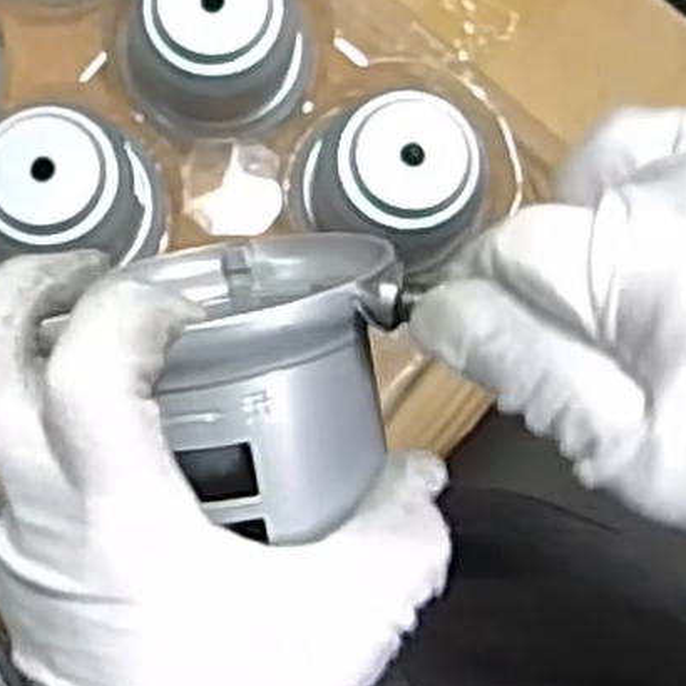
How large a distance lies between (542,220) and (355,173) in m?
0.257

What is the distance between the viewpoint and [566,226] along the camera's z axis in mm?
254

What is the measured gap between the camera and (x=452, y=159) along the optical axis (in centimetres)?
50.8

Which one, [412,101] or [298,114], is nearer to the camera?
[412,101]

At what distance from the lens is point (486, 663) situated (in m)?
0.454

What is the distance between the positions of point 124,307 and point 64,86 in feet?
1.138

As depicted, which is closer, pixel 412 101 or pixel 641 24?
pixel 412 101

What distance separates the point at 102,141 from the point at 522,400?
0.950 ft

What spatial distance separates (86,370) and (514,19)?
418 millimetres

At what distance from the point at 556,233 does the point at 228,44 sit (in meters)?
0.283

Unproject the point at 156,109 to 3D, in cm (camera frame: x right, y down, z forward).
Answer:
(-8.9, -11.2, 57.5)

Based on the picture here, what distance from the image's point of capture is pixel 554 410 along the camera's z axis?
0.257m

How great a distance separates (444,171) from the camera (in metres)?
0.507

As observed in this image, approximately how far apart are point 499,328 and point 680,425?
0.040 metres

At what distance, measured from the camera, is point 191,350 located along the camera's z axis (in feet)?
0.938

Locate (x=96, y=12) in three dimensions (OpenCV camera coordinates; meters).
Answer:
(-0.119, -0.160, 0.573)

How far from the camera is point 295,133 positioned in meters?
0.574

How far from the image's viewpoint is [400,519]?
291 millimetres

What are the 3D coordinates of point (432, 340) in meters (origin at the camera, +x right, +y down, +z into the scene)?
(0.019, -0.001, 0.267)

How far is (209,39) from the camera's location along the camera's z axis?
502 mm
